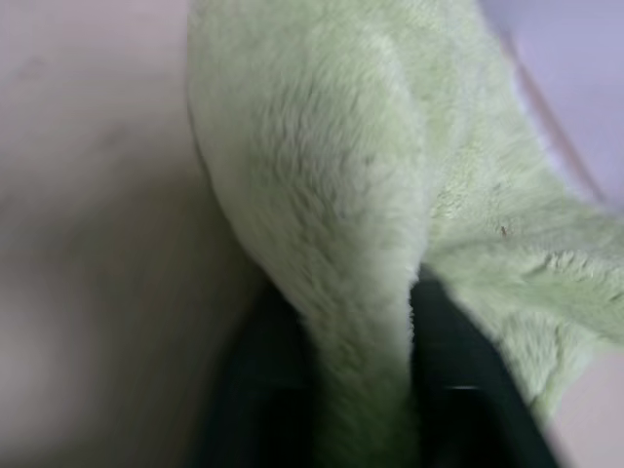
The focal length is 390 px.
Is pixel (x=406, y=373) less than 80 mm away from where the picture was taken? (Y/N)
Y
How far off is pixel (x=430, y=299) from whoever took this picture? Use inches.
The depth is 2.5 in.
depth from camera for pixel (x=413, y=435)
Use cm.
I'd estimate 6.0 cm.
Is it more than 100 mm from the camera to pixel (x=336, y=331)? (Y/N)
N
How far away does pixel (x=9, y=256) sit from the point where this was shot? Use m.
Maybe 0.067 m.
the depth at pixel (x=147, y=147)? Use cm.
Its depth is about 8.9 cm.
